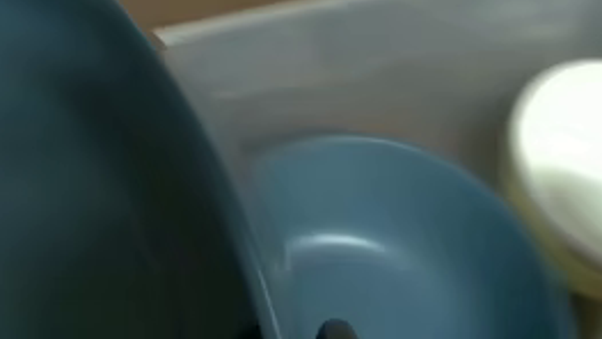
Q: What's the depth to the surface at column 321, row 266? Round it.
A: roughly 35cm
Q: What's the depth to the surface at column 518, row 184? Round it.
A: roughly 35cm
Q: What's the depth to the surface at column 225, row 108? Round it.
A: roughly 33cm
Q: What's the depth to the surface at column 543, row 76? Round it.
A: roughly 38cm
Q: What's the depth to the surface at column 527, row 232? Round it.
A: roughly 32cm
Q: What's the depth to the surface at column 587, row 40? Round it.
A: roughly 39cm
